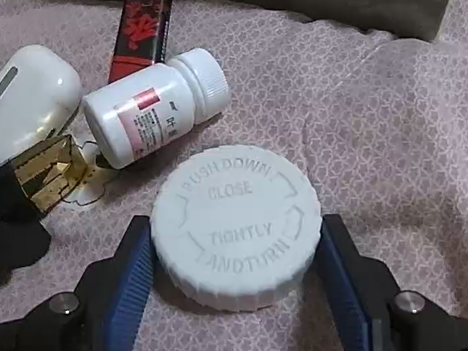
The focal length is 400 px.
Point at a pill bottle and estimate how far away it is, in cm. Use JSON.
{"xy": [149, 108], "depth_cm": 12.3}
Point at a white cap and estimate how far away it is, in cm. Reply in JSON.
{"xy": [236, 218], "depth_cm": 10.8}
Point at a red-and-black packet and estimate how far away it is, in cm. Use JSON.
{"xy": [145, 13], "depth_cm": 16.8}
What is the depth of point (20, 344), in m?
0.061
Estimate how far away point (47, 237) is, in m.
0.131
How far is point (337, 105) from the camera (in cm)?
14.0
